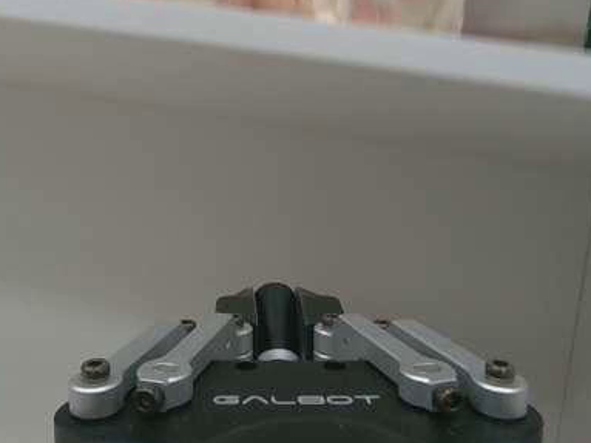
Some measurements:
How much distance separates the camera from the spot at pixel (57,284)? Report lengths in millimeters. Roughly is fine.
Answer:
approx. 523 millimetres
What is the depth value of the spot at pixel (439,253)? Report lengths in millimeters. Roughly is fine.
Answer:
approx. 490 millimetres
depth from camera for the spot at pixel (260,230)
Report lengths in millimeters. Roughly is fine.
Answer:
approx. 503 millimetres
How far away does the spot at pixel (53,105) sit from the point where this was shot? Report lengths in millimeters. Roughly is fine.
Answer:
approx. 515 millimetres
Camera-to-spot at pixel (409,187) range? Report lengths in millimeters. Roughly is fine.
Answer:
approx. 489 millimetres
